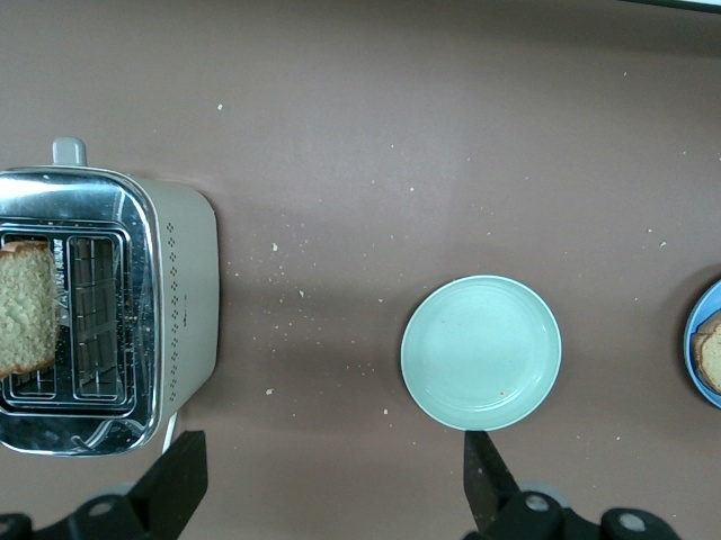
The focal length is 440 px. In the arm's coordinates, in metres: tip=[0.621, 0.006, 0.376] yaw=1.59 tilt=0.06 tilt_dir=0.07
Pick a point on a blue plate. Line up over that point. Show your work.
Blue plate: at (481, 340)
Going straight down, the gripper lands at: (355, 280)
Error right in the picture ≈ 0.158 m
Error up in the picture ≈ -0.079 m
Picture right, in the arm's axes = (cos(yaw), sin(yaw)) = (cos(1.59), sin(1.59)) = (-0.019, 1.000)
Picture up, in the arm's axes = (-sin(yaw), cos(yaw)) = (-1.000, -0.019)
Move = error right * picture right + error up * picture up = 0.158 * (-0.019, 1.000) + (-0.079) * (-1.000, -0.019) = (0.076, 0.160) m
Target = tip + move = (0.621, 0.006) + (0.076, 0.160) = (0.697, 0.166) m
Length of the move = sqrt(0.076^2 + 0.160^2) = 0.177 m
Lined up to begin with (within 0.02 m)? 0.177 >= 0.02, so no
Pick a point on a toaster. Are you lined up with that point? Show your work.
Toaster: at (131, 241)
Going straight down, the gripper lands at: (355, 280)
Error right in the picture ≈ -0.176 m
Error up in the picture ≈ 0.064 m
Picture right, in the arm's axes = (cos(yaw), sin(yaw)) = (cos(1.59), sin(1.59)) = (-0.019, 1.000)
Picture up, in the arm's axes = (-sin(yaw), cos(yaw)) = (-1.000, -0.019)
Move = error right * picture right + error up * picture up = -0.176 * (-0.019, 1.000) + 0.064 * (-1.000, -0.019) = (-0.061, -0.177) m
Target = tip + move = (0.621, 0.006) + (-0.061, -0.177) = (0.560, -0.171) m
Length of the move = sqrt((-0.061)^2 + (-0.177)^2) = 0.187 m
Lined up (within 0.02 m)? 0.187 >= 0.02, so no
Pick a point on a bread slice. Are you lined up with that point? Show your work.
Bread slice: at (28, 314)
Going straight down, the gripper lands at: (355, 280)
Error right in the picture ≈ -0.263 m
Error up in the picture ≈ 0.007 m, ignoring height (the point only appears below the landing spot because of the viewpoint)
Picture right, in the arm's axes = (cos(yaw), sin(yaw)) = (cos(1.59), sin(1.59)) = (-0.019, 1.000)
Picture up, in the arm's axes = (-sin(yaw), cos(yaw)) = (-1.000, -0.019)
Move = error right * picture right + error up * picture up = -0.263 * (-0.019, 1.000) + 0.007 * (-1.000, -0.019) = (-0.002, -0.263) m
Target = tip + move = (0.621, 0.006) + (-0.002, -0.263) = (0.619, -0.257) m
Length of the move = sqrt((-0.002)^2 + (-0.263)^2) = 0.263 m
Lined up (within 0.02 m)? 0.263 >= 0.02, so no
